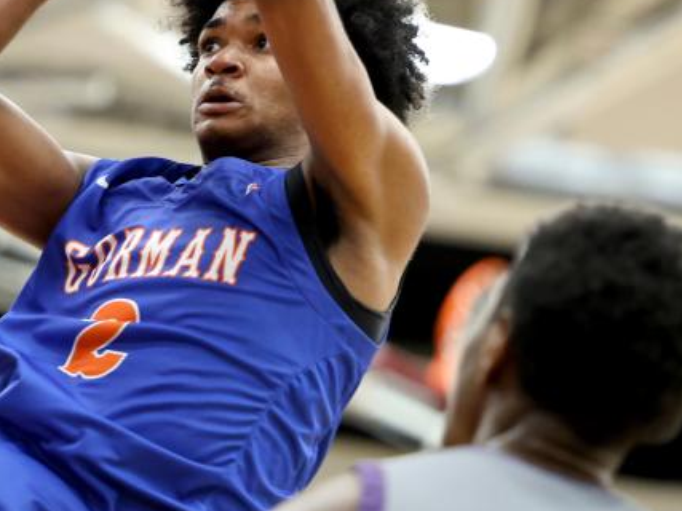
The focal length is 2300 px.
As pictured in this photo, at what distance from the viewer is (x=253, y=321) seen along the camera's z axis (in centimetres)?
309

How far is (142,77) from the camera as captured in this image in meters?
11.8

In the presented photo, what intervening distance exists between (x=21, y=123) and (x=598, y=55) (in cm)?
878

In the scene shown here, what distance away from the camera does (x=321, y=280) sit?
3.12 metres

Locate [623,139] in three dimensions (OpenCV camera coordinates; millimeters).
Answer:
(1597, -658, 13171)

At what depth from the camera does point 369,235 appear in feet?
10.2

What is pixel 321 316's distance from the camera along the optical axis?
10.2 ft

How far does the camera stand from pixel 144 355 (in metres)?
3.07

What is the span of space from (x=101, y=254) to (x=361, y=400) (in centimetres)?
941

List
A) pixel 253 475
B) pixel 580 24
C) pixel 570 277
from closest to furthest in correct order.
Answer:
1. pixel 570 277
2. pixel 253 475
3. pixel 580 24

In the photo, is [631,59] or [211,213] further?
[631,59]

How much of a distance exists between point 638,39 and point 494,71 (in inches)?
33.1

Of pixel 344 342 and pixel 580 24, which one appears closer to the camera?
pixel 344 342

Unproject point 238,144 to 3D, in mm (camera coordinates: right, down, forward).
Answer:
(-149, -162, 3359)

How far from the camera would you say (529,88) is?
1304 cm

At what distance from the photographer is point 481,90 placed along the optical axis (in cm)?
1216

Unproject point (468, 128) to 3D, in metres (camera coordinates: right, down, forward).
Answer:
(0.67, -0.66, 12.08)

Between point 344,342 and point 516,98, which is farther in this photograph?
point 516,98

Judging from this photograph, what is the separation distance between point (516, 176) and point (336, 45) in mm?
11371

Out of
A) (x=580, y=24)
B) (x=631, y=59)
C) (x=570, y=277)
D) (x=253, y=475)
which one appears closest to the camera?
(x=570, y=277)

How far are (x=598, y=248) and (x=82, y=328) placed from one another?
0.91m

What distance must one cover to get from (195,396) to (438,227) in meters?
12.9

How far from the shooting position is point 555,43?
1334 centimetres
